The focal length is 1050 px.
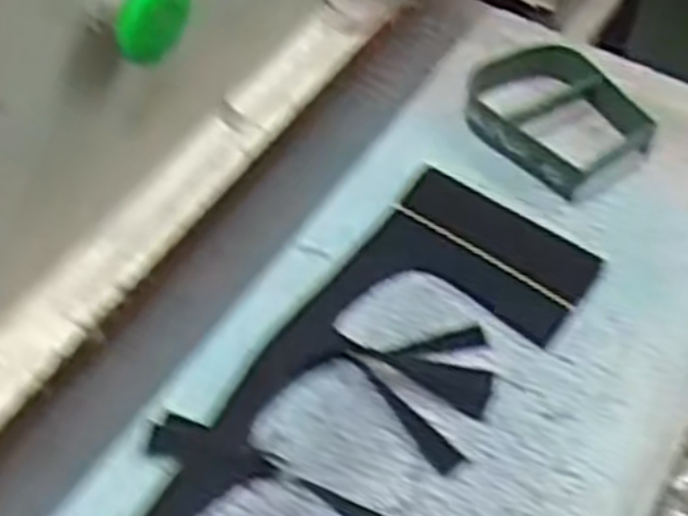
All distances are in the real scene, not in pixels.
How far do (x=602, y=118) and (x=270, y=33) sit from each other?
0.804 feet

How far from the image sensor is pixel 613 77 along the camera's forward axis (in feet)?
2.302

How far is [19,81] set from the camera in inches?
15.56

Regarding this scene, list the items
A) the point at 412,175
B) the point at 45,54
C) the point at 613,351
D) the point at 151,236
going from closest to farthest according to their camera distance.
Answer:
the point at 45,54 < the point at 151,236 < the point at 613,351 < the point at 412,175

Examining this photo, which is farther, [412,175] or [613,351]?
[412,175]

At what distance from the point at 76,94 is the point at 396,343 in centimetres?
24.4

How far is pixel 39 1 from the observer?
382mm

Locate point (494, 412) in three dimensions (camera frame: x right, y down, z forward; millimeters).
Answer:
(80, 82, 566)

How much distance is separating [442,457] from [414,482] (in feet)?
0.067

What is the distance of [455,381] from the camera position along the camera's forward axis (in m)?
0.572

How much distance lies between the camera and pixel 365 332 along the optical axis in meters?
0.599

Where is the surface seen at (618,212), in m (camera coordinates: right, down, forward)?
(0.169, -0.028, 0.651)

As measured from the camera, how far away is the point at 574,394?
1.883 feet

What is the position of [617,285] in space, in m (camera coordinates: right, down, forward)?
(0.158, 0.015, 0.615)

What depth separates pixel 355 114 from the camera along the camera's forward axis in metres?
0.691

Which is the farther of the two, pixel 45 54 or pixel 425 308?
pixel 425 308

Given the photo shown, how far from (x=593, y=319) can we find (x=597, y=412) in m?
0.058

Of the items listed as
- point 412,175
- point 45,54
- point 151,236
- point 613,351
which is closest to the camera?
point 45,54

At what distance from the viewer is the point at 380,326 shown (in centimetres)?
60.2

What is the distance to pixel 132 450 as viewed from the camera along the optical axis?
0.544 m

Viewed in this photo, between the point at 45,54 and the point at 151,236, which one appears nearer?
the point at 45,54

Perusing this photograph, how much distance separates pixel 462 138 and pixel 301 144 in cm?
10.6

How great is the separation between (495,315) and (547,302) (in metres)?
0.030
